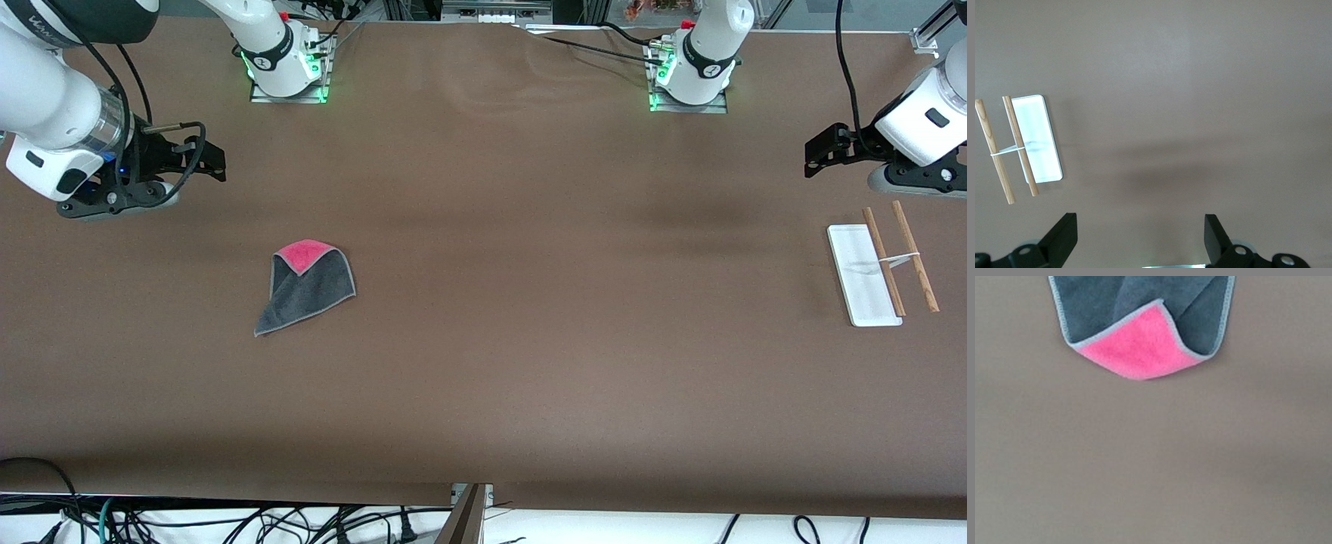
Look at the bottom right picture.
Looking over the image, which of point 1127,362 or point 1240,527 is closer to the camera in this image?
point 1127,362

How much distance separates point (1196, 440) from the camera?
1.838ft

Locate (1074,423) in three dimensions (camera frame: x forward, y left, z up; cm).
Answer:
(56.4, 8.7, -1.4)

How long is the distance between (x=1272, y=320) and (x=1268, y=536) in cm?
25.3

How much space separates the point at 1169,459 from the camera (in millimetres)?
570

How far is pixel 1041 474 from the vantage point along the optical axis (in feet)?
1.93

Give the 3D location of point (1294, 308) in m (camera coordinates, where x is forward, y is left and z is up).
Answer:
(0.503, -0.143, 0.103)

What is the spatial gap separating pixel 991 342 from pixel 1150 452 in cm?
20.8

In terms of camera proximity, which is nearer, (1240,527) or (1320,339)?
(1320,339)

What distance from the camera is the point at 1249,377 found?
0.53 meters

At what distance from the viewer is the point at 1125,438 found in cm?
56.6

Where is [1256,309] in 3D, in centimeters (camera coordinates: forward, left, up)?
(50.7, -10.5, 10.2)

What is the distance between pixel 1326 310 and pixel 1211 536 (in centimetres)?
28.6

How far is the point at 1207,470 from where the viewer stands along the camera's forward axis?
57.1 cm

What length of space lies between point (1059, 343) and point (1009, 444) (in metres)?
0.13

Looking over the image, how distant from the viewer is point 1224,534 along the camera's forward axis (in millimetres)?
597

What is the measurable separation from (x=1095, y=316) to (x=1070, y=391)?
88 mm

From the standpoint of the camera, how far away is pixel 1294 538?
1.941 feet

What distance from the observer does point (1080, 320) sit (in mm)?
521

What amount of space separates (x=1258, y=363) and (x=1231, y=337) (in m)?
0.04
